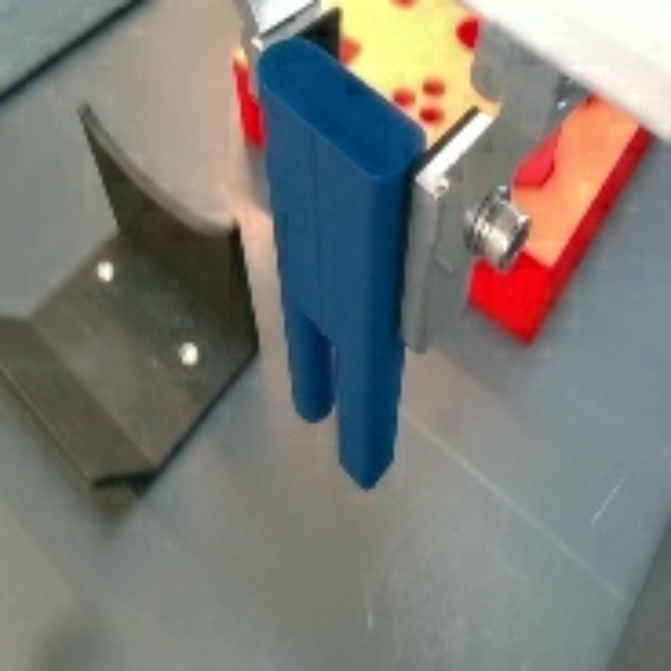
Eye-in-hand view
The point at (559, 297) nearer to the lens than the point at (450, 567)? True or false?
False.
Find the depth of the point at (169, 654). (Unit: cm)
About 24.9 centimeters.
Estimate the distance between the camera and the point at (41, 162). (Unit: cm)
About 40.9 centimeters.
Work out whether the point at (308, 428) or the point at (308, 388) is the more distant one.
The point at (308, 428).
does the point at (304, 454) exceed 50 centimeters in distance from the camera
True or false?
False.
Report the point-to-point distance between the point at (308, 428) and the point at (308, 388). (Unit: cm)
About 11.9 centimeters.
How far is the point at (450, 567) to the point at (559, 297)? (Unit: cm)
About 14.5 centimeters.
